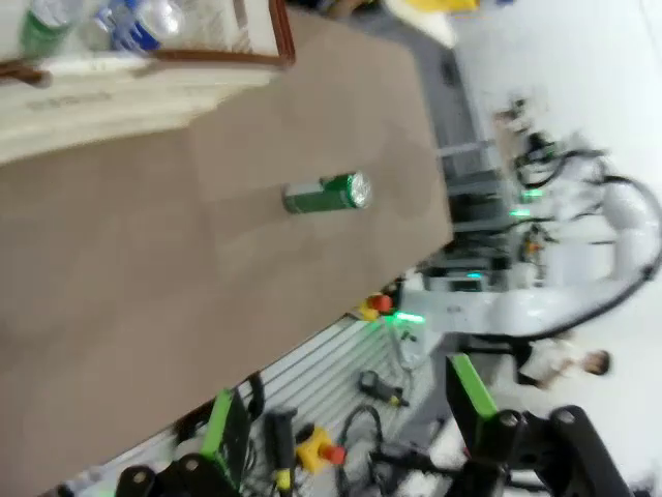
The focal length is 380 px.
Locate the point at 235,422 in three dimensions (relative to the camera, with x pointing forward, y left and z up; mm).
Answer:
(114, 30, -55)

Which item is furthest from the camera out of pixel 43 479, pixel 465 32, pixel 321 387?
pixel 465 32

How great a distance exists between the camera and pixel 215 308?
0.494 m

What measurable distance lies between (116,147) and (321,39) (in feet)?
1.782

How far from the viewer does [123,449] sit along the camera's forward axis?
14.10 inches

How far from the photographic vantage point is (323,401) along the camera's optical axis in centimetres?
86.5

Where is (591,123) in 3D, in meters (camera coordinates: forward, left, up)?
(3.045, -2.779, 1.389)

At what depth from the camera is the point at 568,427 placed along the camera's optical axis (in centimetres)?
8.2

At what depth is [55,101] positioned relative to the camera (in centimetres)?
20.1

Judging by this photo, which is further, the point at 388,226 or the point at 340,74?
the point at 388,226

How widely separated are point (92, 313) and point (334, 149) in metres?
0.560

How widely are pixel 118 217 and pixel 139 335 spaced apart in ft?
0.456

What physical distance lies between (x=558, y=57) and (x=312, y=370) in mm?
4044

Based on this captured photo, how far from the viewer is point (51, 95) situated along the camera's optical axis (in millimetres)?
189

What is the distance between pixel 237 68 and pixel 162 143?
20.2 cm

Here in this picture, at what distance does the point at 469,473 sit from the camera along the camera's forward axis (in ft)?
0.262

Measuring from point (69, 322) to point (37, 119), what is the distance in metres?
0.214

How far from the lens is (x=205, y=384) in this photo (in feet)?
1.540

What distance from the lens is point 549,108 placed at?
3278 millimetres

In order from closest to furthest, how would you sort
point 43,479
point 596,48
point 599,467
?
point 599,467 → point 43,479 → point 596,48

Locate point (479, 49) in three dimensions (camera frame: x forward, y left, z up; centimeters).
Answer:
(347.7, -171.4, 230.1)

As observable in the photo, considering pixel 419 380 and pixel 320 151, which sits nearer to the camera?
pixel 320 151

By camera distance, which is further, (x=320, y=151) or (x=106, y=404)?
(x=320, y=151)
